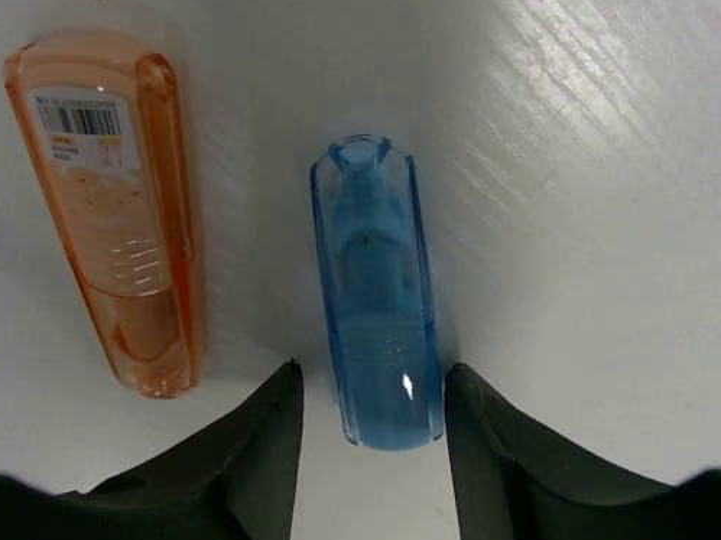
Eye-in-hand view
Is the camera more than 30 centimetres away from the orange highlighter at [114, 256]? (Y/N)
N

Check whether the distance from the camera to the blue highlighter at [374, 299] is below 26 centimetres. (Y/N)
Y

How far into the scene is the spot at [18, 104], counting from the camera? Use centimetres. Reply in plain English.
9.8 centimetres.

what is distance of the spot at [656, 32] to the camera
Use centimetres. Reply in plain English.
About 9.8 centimetres from the camera.

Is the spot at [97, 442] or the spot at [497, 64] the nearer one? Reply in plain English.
Looks like the spot at [497, 64].

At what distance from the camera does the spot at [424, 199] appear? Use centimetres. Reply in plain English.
It's 11.8 centimetres away.

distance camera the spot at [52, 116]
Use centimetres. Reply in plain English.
The depth is 9.8 centimetres.

